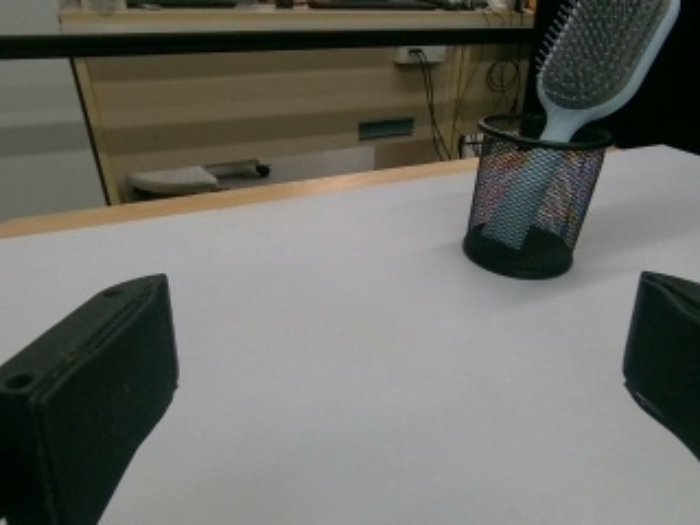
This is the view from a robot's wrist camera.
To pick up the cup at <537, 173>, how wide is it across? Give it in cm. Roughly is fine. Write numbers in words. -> Eight centimetres
